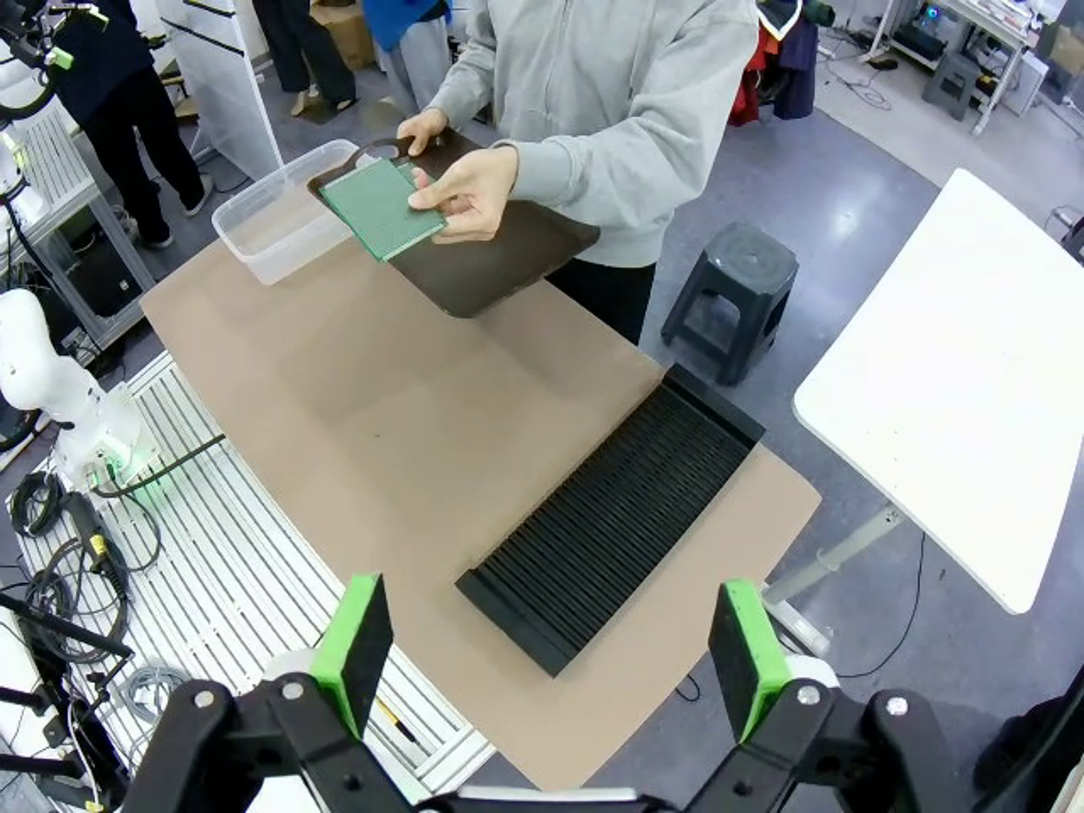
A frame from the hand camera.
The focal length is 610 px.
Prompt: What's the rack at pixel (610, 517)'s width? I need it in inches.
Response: About 7 in across.

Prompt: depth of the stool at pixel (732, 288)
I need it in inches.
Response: The depth is 69 in.

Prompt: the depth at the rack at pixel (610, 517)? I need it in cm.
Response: Somewhere near 84 cm.

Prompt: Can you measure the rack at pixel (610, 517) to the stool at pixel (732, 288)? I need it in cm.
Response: Somewhere around 116 cm.

